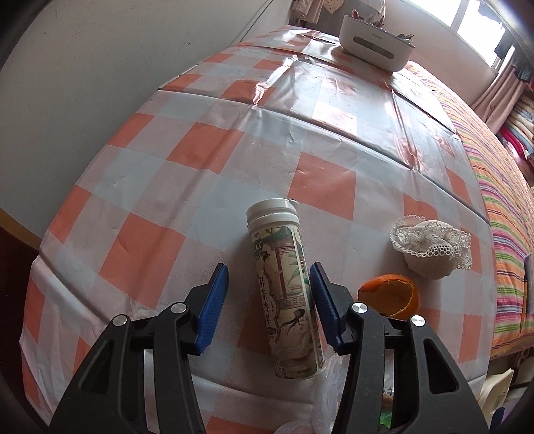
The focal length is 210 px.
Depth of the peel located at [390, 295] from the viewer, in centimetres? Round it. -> 11 centimetres.
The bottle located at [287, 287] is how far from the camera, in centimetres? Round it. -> About 10 centimetres.
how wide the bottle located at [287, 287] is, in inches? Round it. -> It measures about 1 inch.
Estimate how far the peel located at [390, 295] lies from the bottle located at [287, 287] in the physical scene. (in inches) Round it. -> It comes to 3 inches.
